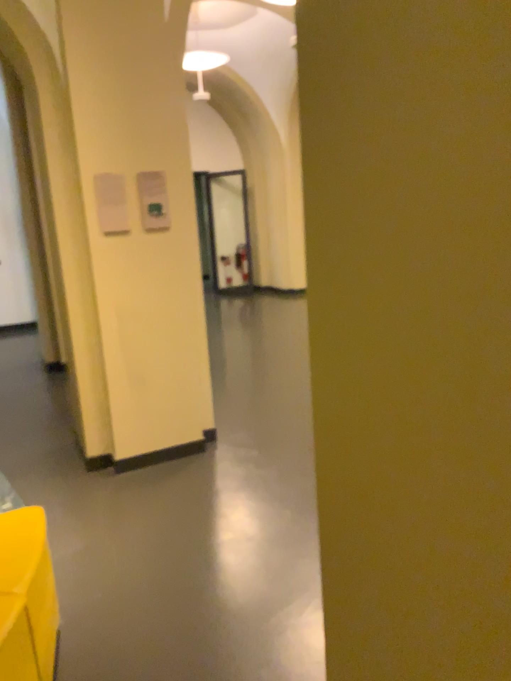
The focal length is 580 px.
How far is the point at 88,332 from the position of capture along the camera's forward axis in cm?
330

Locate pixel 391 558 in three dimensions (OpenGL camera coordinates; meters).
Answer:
(0.15, -0.24, -0.62)

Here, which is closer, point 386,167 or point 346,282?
point 386,167

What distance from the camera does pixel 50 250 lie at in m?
3.30

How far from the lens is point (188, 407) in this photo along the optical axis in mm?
3541

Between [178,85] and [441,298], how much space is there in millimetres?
2988

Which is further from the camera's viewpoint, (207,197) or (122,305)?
(207,197)

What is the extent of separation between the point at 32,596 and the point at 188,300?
6.71ft

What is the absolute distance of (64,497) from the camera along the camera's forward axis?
312 cm

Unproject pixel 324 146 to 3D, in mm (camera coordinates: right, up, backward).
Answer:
(76, 202, -622)

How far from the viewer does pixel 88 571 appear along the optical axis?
245 cm

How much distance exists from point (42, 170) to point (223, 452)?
196 centimetres

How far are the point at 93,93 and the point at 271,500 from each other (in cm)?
230

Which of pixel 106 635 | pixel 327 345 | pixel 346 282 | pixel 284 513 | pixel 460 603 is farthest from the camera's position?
pixel 284 513

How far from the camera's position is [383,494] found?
0.61 meters

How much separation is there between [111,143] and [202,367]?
140 centimetres

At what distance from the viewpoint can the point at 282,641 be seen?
196 centimetres

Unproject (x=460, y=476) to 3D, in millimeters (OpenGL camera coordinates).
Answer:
(179, -125, -500)

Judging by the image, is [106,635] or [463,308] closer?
[463,308]

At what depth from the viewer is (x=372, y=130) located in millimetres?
540

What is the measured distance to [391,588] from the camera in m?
0.62

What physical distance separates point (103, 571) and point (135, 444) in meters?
1.06

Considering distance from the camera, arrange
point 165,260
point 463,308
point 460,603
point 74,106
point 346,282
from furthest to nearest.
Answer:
point 165,260, point 74,106, point 346,282, point 460,603, point 463,308
